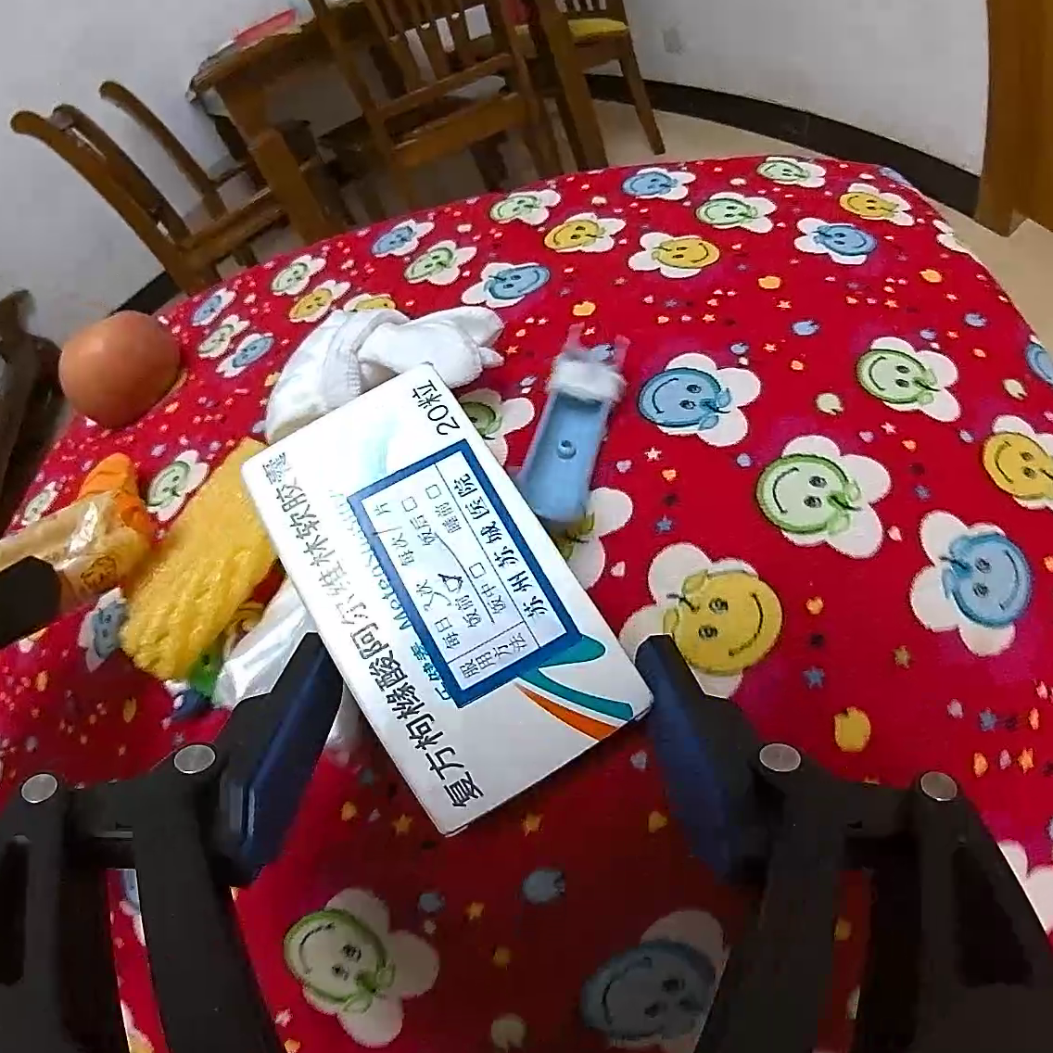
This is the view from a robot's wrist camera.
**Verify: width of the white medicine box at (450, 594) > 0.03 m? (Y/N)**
Y.

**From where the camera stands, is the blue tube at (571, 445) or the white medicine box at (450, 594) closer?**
white medicine box

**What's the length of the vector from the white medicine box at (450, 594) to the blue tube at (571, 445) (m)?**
0.069

